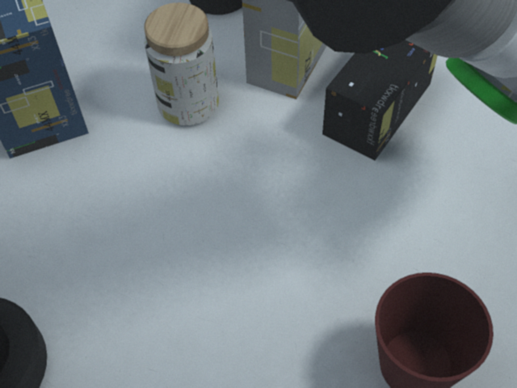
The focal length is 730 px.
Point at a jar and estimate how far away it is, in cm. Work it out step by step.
Pixel: (182, 63)
Edge pixels: (149, 69), (214, 58)
Size in pixels = √((214 − 149)² + (69 − 58)²) = 66 px
Real size ≈ 6.6 cm
Distance from the camera = focal length × real size ÷ size in pixels = 730 × 6.6 ÷ 66 = 73.0 cm
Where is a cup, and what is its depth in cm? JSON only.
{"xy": [430, 331], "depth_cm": 64.1}
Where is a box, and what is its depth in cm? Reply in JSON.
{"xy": [376, 95], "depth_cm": 70.9}
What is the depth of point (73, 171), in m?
0.76
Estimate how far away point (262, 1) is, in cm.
71.0
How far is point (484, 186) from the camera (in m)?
0.74
